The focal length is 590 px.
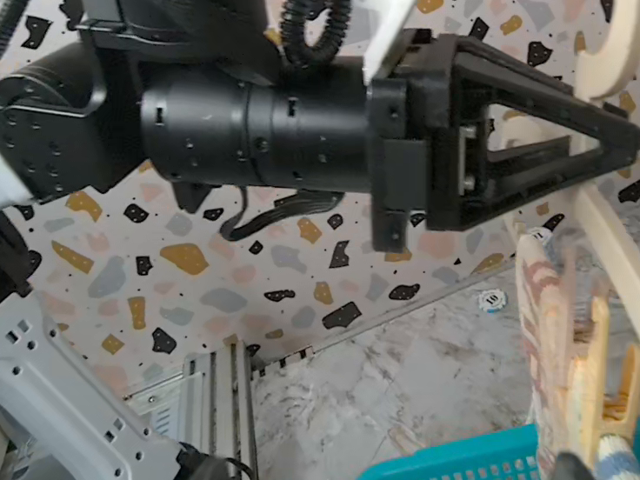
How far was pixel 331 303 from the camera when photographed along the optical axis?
89.5 centimetres

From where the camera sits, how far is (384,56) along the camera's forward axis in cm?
21.2

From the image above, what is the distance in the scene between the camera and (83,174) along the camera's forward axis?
0.963 ft

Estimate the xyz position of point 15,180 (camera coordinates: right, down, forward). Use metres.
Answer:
(-0.152, -0.031, 0.316)

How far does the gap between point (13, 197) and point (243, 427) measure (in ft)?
1.631

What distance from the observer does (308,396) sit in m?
0.774

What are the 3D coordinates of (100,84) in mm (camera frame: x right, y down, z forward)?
(-93, -63, 257)

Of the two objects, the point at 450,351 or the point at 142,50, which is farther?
the point at 450,351

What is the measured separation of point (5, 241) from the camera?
0.457 meters

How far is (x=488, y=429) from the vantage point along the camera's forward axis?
64.7cm

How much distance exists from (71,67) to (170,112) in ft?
0.217

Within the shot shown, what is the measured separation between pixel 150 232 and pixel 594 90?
672mm

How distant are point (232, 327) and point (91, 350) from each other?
0.186 metres

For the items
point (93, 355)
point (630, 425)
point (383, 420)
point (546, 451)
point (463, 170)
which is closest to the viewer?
point (463, 170)

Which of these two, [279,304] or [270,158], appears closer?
[270,158]

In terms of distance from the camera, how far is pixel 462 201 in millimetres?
229

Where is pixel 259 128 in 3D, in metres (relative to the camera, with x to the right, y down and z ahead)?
(-0.023, -0.043, 0.237)

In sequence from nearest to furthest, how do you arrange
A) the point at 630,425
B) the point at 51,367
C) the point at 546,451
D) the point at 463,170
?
the point at 463,170 < the point at 630,425 < the point at 546,451 < the point at 51,367

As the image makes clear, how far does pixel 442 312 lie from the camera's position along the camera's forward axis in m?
0.804

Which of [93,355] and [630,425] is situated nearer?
[630,425]

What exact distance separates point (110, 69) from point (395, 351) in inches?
23.33

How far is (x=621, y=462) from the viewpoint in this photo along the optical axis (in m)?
0.246

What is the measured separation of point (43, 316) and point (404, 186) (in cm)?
37.4
